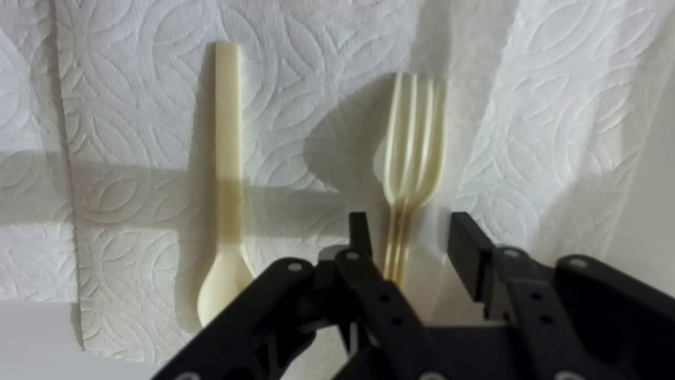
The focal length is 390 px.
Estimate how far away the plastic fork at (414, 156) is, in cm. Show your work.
Physical size ≈ 8.4 cm
Opposite edges: (406, 263), (420, 77)
Apparent size = √((420 - 406)² + (263 - 77)²) = 187 px
Depth = focal length × physical size / apparent size = 390 × 8.4 / 187 = 17.5 cm
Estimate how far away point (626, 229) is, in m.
0.176
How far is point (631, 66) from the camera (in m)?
0.154
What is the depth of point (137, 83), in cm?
16.4
